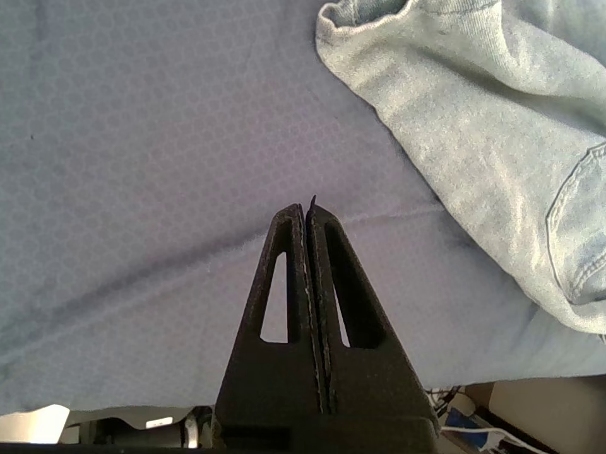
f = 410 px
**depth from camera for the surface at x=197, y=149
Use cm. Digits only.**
23

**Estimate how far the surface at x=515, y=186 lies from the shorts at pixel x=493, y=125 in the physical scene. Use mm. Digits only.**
54

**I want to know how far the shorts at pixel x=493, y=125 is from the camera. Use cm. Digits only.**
33

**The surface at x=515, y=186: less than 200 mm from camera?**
No

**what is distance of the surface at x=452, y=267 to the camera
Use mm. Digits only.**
392

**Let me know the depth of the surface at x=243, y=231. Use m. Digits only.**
0.26

